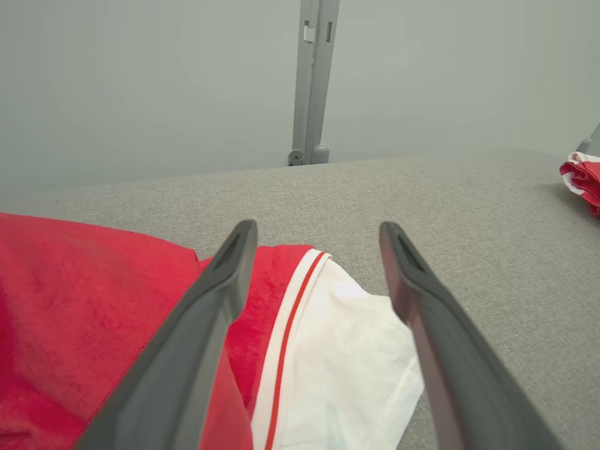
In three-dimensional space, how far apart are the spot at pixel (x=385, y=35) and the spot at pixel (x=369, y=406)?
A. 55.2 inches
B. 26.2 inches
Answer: B
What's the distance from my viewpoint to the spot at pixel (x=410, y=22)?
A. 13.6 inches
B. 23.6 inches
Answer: B
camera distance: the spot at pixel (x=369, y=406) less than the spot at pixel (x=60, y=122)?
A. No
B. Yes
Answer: B
